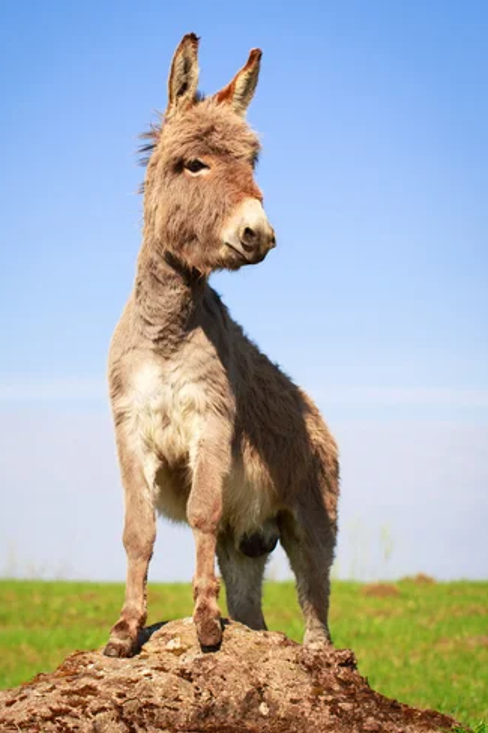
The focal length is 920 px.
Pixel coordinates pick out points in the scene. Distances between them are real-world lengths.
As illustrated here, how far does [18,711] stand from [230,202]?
323cm

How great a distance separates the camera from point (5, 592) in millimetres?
19047

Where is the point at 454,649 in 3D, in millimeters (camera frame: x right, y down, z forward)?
(3304, 4450, 14518)

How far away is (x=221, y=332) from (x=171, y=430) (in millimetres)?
872

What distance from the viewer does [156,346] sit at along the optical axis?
618 cm

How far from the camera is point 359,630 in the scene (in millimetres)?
15775

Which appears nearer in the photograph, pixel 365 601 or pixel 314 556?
pixel 314 556

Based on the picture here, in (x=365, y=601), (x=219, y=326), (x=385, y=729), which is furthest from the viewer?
(x=365, y=601)

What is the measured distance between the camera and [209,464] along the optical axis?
19.7 ft

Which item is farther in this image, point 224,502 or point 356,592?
point 356,592

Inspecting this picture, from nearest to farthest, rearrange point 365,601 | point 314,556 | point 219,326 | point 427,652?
point 219,326 → point 314,556 → point 427,652 → point 365,601

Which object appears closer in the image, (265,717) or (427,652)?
(265,717)

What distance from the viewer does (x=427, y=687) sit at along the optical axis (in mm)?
12116

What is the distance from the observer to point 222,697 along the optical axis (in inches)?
211

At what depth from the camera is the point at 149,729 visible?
5080 mm

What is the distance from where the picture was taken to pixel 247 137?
236 inches

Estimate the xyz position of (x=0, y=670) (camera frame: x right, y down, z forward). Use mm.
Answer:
(-3518, 4398, 13200)

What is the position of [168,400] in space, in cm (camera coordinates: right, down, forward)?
(-50, 22, 609)

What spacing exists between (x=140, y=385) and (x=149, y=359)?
0.18 m

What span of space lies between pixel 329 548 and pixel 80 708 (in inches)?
131

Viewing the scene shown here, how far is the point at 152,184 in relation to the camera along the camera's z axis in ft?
20.4

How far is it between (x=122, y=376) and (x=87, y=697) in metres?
2.08

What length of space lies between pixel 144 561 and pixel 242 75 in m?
3.32
